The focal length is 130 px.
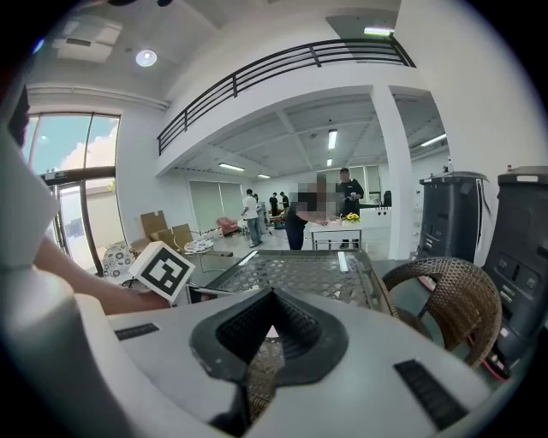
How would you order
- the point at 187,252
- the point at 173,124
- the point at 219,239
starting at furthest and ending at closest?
1. the point at 219,239
2. the point at 173,124
3. the point at 187,252

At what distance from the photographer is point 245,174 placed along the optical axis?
5.57 metres

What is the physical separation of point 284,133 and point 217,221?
4060mm

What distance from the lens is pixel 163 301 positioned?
124 mm

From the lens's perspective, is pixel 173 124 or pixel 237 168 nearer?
pixel 173 124

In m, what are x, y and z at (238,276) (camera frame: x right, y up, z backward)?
(-0.156, -0.225, -0.520)

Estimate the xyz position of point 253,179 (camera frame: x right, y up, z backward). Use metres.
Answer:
(-1.032, 2.126, -5.850)

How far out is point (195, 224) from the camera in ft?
13.29

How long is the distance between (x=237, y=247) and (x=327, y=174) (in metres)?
4.58

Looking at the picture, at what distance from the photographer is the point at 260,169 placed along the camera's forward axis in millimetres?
5054

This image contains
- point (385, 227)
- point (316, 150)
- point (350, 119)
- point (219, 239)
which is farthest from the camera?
point (219, 239)

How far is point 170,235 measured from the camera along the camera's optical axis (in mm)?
2790

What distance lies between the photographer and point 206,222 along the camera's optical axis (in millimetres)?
4549

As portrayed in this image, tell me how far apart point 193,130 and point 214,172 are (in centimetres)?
278.7

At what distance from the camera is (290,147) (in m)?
3.38

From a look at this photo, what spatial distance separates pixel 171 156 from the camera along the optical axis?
2.29 m

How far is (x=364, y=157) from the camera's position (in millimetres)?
4250

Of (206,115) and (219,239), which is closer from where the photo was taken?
(206,115)

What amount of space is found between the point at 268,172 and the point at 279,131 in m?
2.85

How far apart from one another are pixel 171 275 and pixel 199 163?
439.6cm

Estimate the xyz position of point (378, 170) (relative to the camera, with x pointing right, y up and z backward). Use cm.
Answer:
(446.9, 233.0, -449.5)

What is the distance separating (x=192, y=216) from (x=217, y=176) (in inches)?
76.85

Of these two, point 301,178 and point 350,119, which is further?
point 301,178
